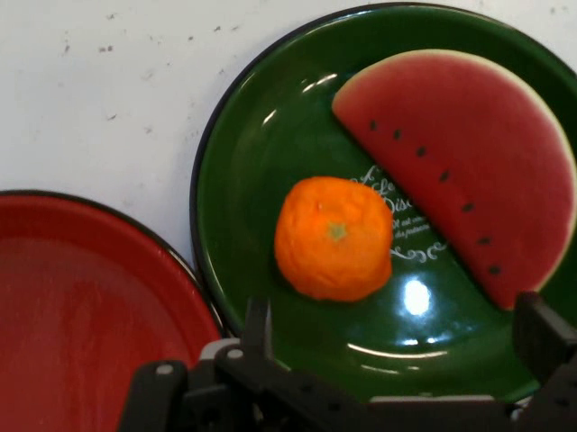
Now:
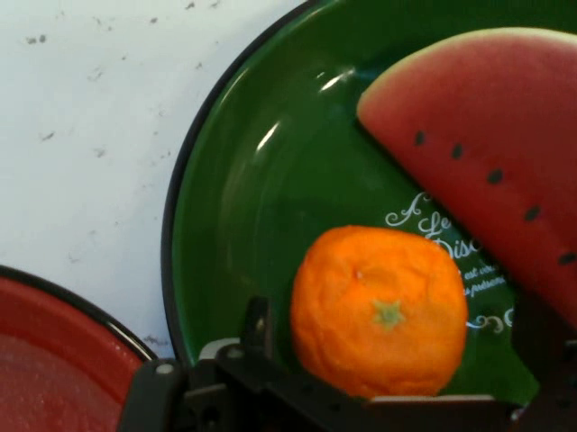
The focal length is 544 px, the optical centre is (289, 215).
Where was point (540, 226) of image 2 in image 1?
[449, 185]
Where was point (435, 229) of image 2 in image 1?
[383, 191]
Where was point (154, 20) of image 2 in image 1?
[191, 38]
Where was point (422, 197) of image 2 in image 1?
[375, 168]
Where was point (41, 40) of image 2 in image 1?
[109, 50]
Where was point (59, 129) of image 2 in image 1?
[120, 112]
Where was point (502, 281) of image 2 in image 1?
[427, 227]
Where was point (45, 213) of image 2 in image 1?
[108, 171]
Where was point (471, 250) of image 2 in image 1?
[408, 206]
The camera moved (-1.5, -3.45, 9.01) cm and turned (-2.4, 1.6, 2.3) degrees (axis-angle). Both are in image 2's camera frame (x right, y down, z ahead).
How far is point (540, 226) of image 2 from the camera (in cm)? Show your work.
Match in image 1: (449, 185)
Lens distortion: small
Corrected for the turn = (449, 185) rotated by (2.4, -1.6, -2.3) degrees = (431, 156)
Parallax in x = 431 - 540 = -109 px
Pixels from centre = 431 - 289 = 142 px
Depth = (focal length * move right - pixels from centre * move ahead) / parallax = (544 * (-1.5) - 142 * 9.01) / (-109) = (-816 - 1279.42) / (-109) = -2095.42 / (-109) = 19.2 cm
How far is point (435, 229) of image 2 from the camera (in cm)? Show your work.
Match in image 1: (383, 191)
Lens distortion: small
Corrected for the turn = (383, 191) rotated by (2.4, -1.6, -2.3) degrees = (366, 165)
Parallax in x = 366 - 435 = -69 px
Pixels from centre = 366 - 289 = 77 px
Depth = (focal length * move right - pixels from centre * move ahead) / parallax = (544 * (-1.5) - 77 * 9.01) / (-69) = (-816 - 693.77) / (-69) = -1509.77 / (-69) = 21.9 cm
